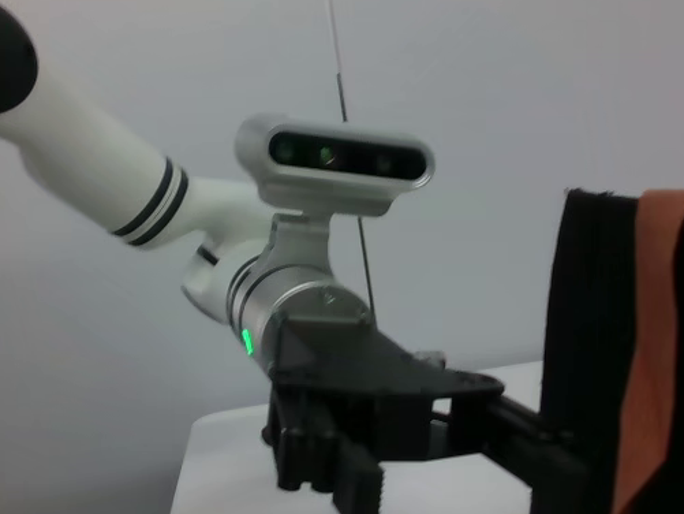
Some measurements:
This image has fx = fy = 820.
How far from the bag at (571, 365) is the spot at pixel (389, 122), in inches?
Around 23 inches, point to point.
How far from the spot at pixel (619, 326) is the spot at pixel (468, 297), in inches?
Around 24 inches, point to point.
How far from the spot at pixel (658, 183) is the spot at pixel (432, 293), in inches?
Around 10 inches, point to point.
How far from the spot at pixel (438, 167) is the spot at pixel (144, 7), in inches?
Around 13 inches, point to point.
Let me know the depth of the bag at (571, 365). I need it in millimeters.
It's 266 millimeters away.
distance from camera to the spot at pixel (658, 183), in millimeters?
Close to 853 millimeters.
